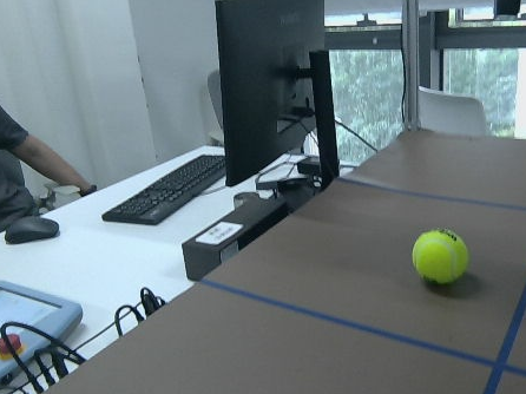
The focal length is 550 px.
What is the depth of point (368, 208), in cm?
104.0
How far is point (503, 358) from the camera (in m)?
0.592
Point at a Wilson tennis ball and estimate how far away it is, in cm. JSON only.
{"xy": [439, 251], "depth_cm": 71.1}
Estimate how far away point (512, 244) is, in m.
0.857
